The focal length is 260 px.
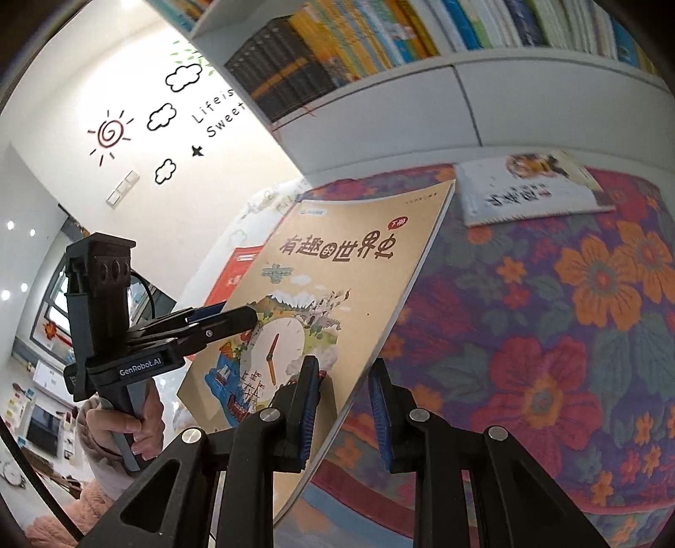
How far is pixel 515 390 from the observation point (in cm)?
17.3

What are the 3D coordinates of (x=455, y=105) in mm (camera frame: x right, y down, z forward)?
(210, -351, 339)

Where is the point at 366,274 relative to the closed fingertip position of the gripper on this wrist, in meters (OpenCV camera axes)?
(0.015, -0.052, 0.027)

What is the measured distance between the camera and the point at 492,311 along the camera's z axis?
0.222m

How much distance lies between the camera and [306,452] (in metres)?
0.078

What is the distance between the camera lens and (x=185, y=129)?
1238mm

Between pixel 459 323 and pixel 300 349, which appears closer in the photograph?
pixel 300 349

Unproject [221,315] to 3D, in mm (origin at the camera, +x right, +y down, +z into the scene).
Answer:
(-89, 12, 182)

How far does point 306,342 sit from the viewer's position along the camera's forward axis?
15.6cm

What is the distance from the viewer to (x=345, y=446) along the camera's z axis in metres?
0.225

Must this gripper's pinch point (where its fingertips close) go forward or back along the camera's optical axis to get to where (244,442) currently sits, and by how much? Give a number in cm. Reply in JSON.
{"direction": "back", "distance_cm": 6.3}

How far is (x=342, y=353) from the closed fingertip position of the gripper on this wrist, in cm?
0.9

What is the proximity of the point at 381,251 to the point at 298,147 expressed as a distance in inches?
23.49

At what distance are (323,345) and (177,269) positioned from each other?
1679 millimetres

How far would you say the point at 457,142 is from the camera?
407 millimetres

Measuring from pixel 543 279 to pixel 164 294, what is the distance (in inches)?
71.97

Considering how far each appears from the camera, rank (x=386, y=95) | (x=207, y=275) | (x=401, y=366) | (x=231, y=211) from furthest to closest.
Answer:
(x=231, y=211)
(x=207, y=275)
(x=386, y=95)
(x=401, y=366)

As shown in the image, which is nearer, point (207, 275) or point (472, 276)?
point (472, 276)

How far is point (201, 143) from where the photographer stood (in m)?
1.357

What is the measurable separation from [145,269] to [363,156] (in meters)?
1.488

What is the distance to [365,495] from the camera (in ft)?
0.611

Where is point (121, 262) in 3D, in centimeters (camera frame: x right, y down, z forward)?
(-19.9, -3.3, 17.4)

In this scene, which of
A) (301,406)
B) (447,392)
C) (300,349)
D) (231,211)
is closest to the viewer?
(301,406)

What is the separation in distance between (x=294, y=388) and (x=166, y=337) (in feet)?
0.377

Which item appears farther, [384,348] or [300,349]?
[384,348]

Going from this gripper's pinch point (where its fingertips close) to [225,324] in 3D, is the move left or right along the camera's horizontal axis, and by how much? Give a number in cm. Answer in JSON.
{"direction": "left", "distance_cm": 8.5}

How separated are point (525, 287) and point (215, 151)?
191.0 cm
